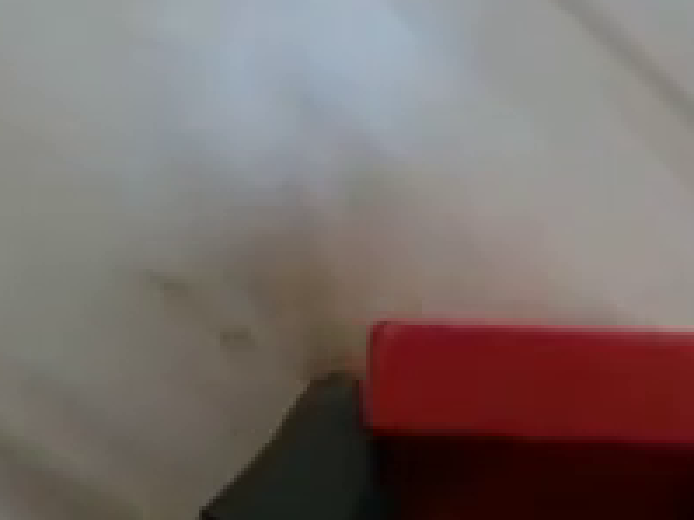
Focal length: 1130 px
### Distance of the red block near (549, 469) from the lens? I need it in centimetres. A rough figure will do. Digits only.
10

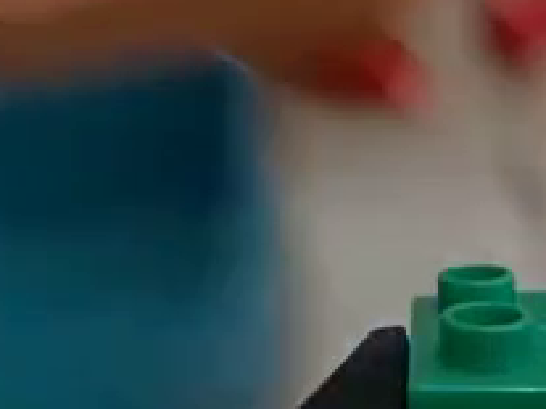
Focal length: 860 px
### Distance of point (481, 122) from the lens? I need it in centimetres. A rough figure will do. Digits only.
38

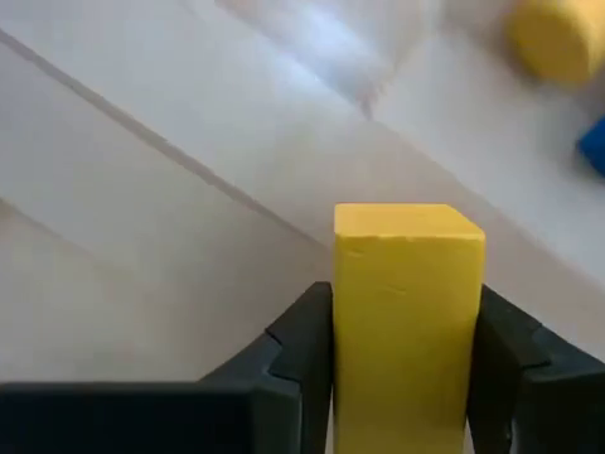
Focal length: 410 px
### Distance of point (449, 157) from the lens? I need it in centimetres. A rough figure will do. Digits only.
13

